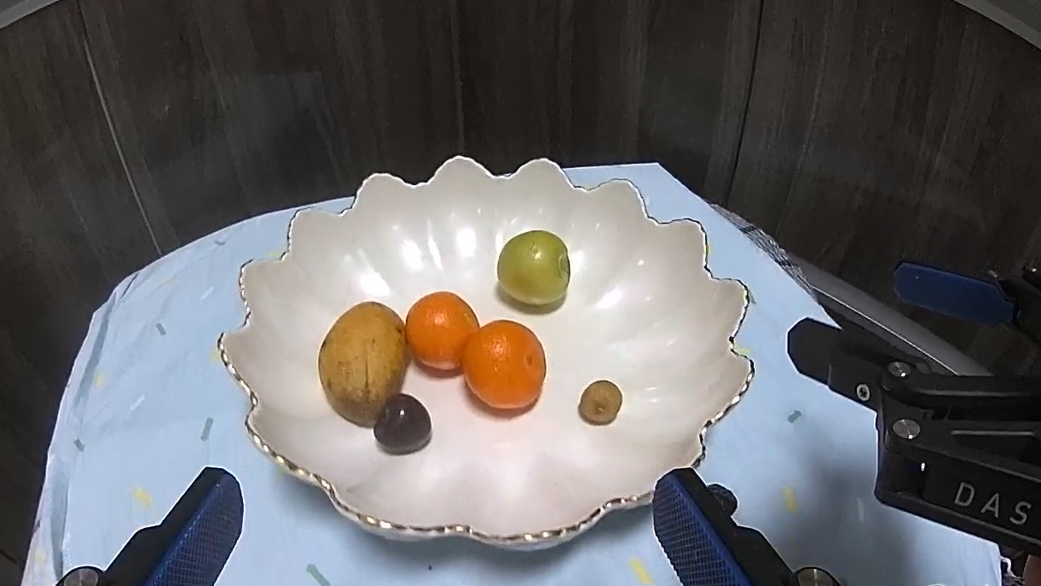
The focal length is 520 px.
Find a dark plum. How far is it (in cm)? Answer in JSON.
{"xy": [403, 422], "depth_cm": 26.0}
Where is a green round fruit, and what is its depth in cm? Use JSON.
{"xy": [533, 267], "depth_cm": 31.9}
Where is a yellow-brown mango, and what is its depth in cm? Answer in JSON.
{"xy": [362, 361], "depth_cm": 27.8}
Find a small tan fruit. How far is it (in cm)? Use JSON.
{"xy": [601, 401], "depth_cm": 26.4}
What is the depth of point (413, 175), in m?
0.693
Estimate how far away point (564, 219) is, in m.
0.361
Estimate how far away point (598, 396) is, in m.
0.266
